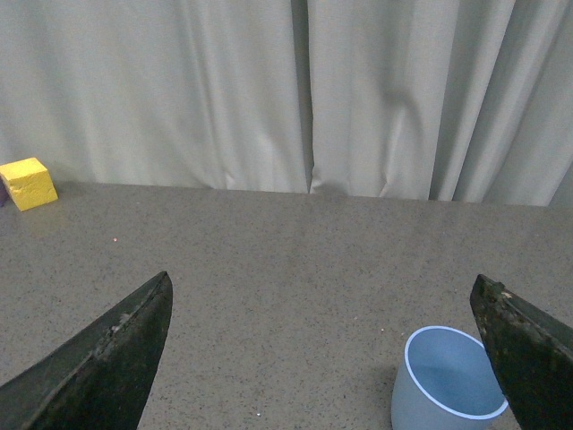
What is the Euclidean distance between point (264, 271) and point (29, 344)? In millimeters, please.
Looks like 281 mm.
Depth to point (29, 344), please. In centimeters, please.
Roughly 38.3 cm from the viewpoint.
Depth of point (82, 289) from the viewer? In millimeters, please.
The camera is 450 mm from point (82, 289).
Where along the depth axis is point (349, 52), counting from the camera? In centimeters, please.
The camera is 53.7 cm from point (349, 52).
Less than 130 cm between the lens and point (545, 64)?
yes
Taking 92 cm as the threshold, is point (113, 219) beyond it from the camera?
no
